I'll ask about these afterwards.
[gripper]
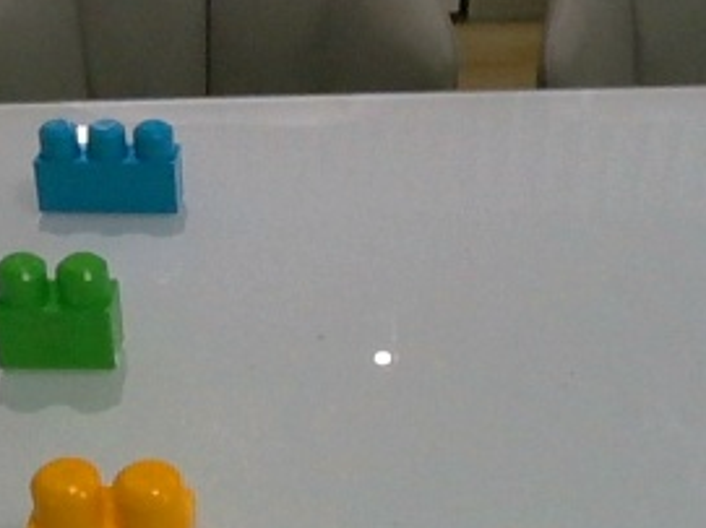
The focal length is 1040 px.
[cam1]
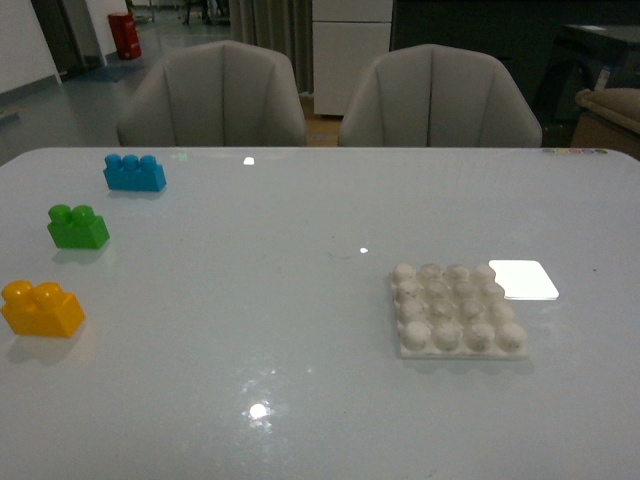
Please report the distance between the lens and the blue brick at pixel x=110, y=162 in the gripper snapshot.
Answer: 67.0cm
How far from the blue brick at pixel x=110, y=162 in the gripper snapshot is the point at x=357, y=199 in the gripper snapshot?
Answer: 17.4cm
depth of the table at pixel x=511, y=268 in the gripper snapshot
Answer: 65.5cm
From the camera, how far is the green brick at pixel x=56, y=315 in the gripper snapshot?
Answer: 51.9cm
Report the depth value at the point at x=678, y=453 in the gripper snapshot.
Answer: 50.6cm
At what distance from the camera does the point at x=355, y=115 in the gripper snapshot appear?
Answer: 87.3cm
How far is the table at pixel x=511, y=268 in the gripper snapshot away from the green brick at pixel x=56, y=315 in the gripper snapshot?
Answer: 28.3cm
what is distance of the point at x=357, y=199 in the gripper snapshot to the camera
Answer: 73.2cm
